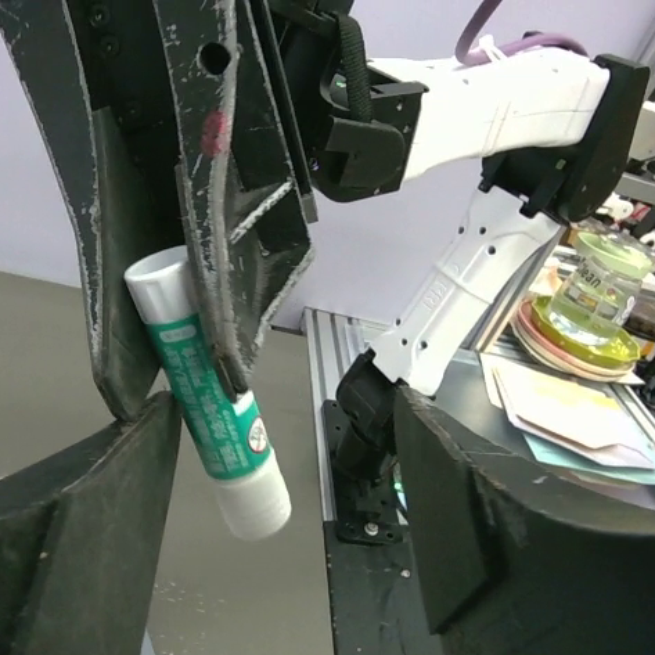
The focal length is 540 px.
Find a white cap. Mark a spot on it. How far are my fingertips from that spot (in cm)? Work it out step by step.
Where the fingertips would meet: at (284, 403), depth ≈ 14.9 cm
White cap: at (254, 501), depth ≈ 14.8 cm
Forward = object depth - fingertip depth = 14.8 - 14.9 = -0.1 cm
Right of the fingertips ≈ -0.8 cm
Down from the fingertips ≈ 2.7 cm
Straight-line distance = sqrt(forward^2 + right^2 + down^2) = sqrt((-0.1)^2 + (-0.8)^2 + 2.7^2) = 2.8 cm
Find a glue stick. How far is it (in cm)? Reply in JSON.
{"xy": [238, 460], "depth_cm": 14.1}
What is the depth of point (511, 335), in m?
0.97
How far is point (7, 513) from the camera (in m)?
0.07
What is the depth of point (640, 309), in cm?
160.2
